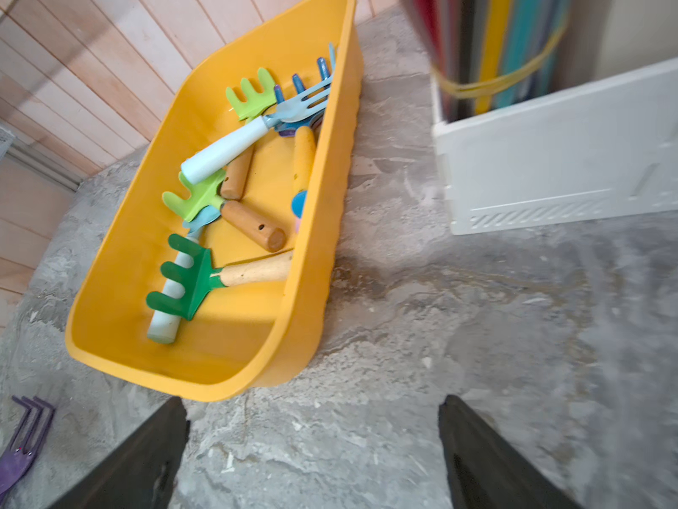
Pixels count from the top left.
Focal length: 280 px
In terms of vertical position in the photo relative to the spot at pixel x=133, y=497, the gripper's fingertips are further up.
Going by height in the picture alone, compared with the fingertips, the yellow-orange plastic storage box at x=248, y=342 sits higher.
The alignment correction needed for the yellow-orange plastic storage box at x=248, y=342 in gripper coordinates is 5.8 centimeters to the left and 8.3 centimeters down.
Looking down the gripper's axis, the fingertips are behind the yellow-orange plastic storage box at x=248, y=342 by 11.9 centimeters.
